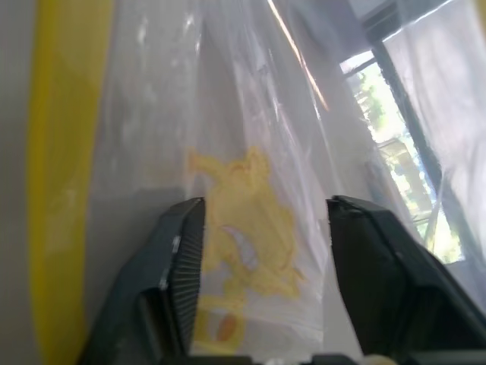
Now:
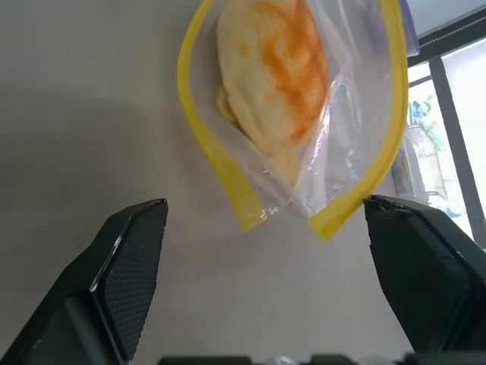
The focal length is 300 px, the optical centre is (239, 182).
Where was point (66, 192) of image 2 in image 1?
out of view
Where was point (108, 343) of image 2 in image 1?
on the gripper
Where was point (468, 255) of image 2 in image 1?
on the gripper
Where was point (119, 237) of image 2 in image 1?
on the gripper
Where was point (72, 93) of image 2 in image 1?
out of view
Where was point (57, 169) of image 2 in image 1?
out of view
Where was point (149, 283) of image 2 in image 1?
on the gripper
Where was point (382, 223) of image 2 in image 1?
on the gripper
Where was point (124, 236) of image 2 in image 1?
on the gripper
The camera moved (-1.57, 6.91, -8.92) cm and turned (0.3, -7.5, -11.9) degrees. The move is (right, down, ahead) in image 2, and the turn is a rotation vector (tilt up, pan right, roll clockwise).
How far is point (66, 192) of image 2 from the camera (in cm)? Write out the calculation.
Same point in image 1: out of view, so can't triangulate
Estimated depth ≈ 8.8 cm
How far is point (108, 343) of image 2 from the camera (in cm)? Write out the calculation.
Same point in image 1: it moves with the camera, so can't triangulate
Estimated depth ≈ 6.3 cm
